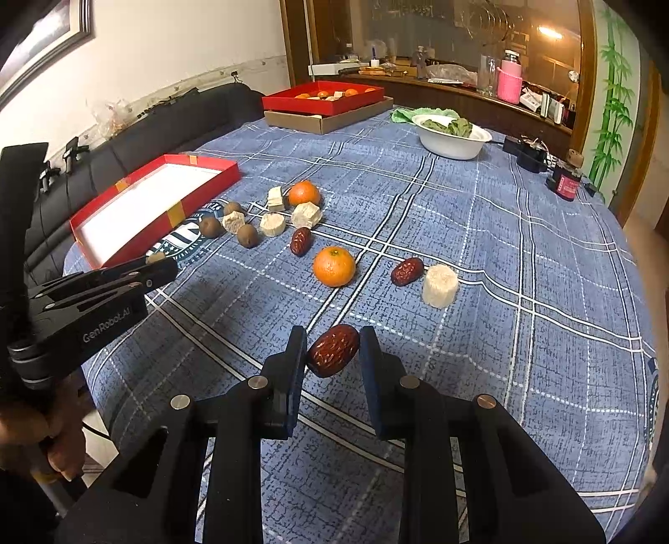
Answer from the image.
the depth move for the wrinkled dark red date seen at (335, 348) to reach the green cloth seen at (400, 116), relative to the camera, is farther
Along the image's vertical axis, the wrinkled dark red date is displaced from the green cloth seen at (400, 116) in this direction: down.
